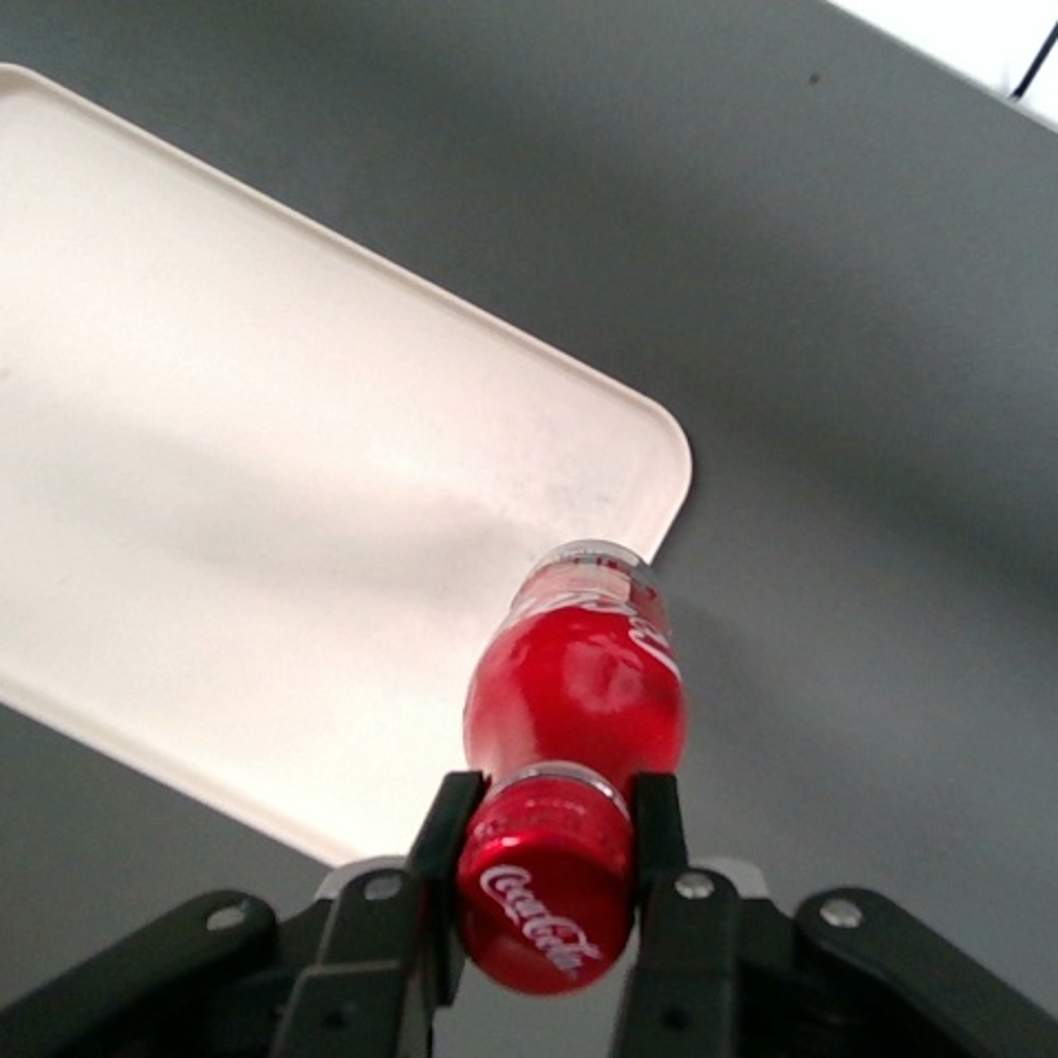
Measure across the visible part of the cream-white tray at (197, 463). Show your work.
True size ≈ 27.3 cm
Edge pixels: (75, 736), (341, 235)
Size in pixels = √((341 - 75)² + (736 - 235)²) = 567 px
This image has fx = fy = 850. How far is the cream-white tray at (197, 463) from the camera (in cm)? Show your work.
Depth = focal length × true size / size in pixels = 850 × 27.3 / 567 = 40.9 cm
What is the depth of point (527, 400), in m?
0.401
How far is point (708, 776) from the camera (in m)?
0.421
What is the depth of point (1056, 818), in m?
0.428
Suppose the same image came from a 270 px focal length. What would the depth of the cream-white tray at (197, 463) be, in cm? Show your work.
Depth = focal length × true size / size in pixels = 270 × 27.3 / 567 = 13.0 cm
